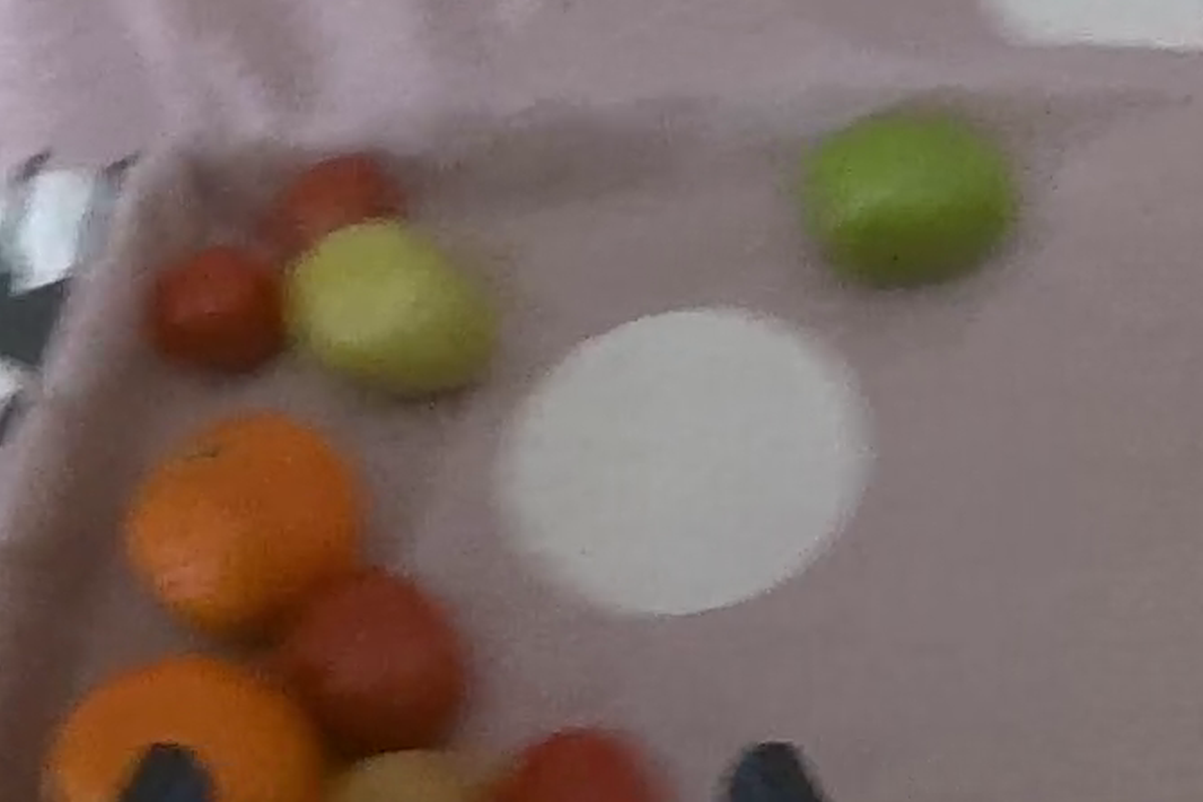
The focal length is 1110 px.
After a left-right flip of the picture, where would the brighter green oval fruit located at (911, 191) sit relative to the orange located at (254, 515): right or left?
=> left
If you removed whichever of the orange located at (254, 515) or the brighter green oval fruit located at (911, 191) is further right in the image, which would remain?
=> the orange
